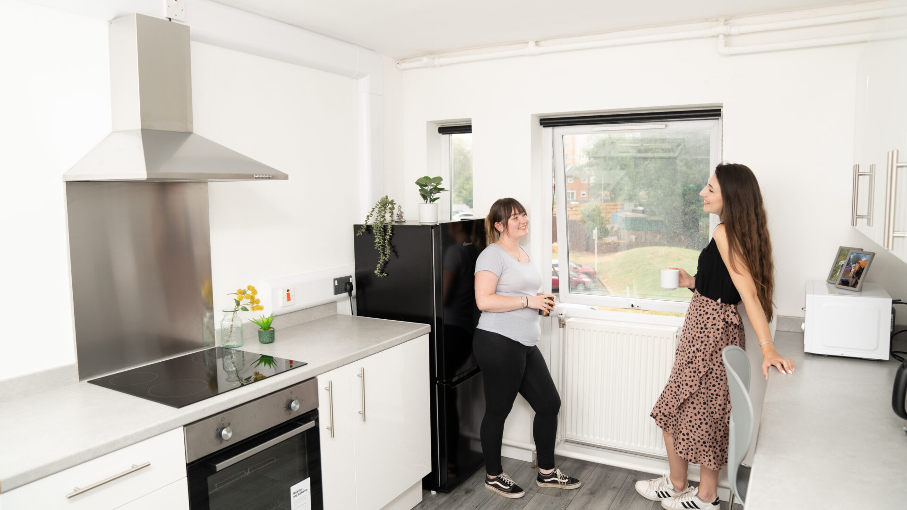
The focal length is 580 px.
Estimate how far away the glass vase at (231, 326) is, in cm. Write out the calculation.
Opposite edges: (231, 310), (232, 347)
True size ≈ 16.1 cm
Apparent size = sqrt((232 - 231)^2 + (347 - 310)^2) = 37 px
Depth = focal length * true size / apparent size = 580 * 16.1 / 37 = 252.4 cm
